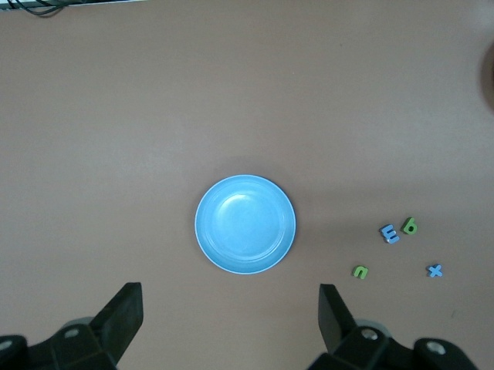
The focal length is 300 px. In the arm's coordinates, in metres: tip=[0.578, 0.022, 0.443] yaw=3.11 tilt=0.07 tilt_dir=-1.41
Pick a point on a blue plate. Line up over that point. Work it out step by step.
Blue plate: pixel (245, 215)
Going straight down, the gripper lands at: (247, 214)
Error right in the image: about -0.005 m
Error up in the image: about -0.002 m
Image right, in the arm's axes = (cos(yaw), sin(yaw)) = (cos(3.11), sin(3.11)) = (-1.000, 0.032)
Image up, in the arm's axes = (-sin(yaw), cos(yaw)) = (-0.032, -1.000)
Move = error right * image right + error up * image up = -0.005 * (-1.000, 0.032) + (-0.002) * (-0.032, -1.000) = (0.005, 0.002) m
Goal = tip + move = (0.578, 0.022) + (0.005, 0.002) = (0.583, 0.024) m
Distance to move = sqrt(0.005^2 + 0.002^2) = 0.005 m
Lined up to begin with (within 0.02 m)? 0.005 < 0.02, so yes
